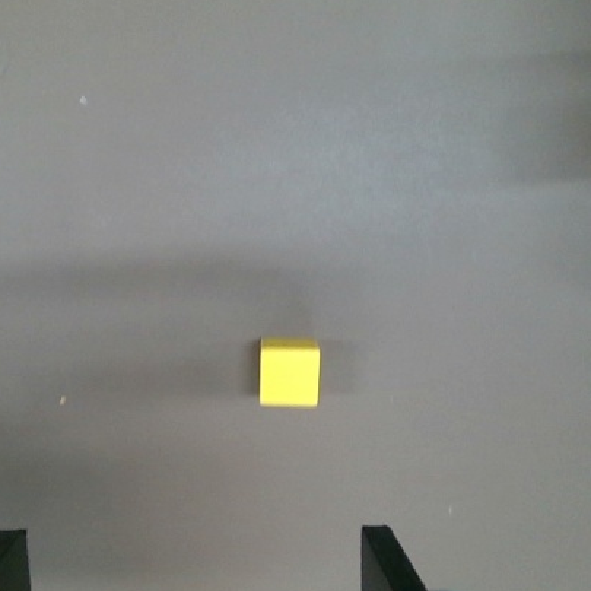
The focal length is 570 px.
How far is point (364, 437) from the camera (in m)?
0.540
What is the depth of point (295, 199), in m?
0.500
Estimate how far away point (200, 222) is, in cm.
50.8
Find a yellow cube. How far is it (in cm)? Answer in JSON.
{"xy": [289, 381], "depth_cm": 48.3}
